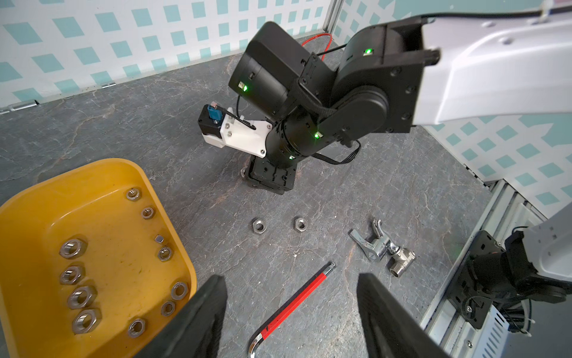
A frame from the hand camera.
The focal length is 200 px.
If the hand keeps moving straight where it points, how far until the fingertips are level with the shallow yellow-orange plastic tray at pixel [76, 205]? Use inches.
Approx. 7.5 in.
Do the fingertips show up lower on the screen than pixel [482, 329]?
No.
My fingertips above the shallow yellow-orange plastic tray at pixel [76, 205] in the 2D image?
No.
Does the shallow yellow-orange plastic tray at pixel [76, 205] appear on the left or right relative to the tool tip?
Looks like left.
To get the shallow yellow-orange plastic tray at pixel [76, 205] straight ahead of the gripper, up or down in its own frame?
The gripper should go down.
